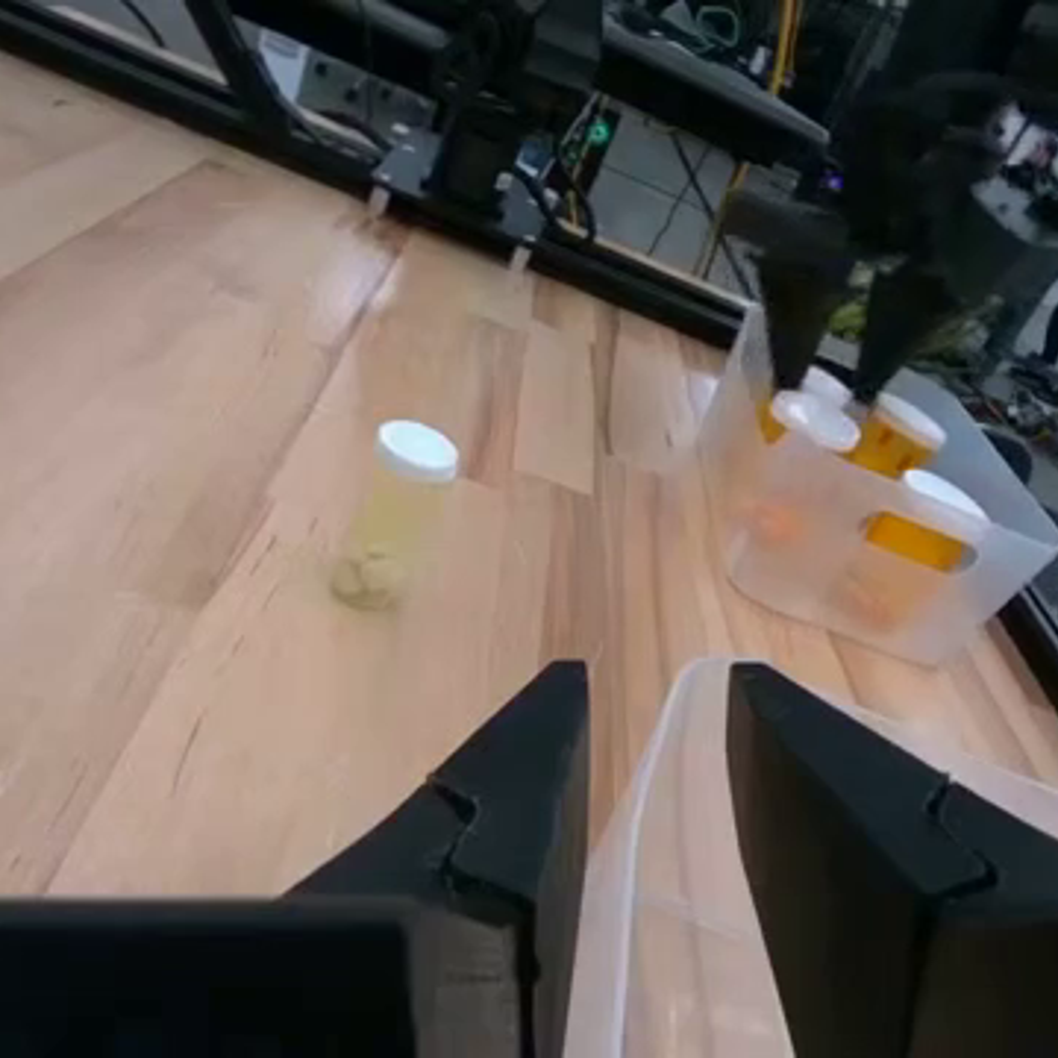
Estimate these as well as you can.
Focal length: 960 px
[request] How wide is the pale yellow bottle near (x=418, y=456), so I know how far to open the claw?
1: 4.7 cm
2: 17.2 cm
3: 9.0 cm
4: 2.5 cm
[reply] 4
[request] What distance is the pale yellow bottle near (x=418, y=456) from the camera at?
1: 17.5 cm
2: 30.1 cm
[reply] 2
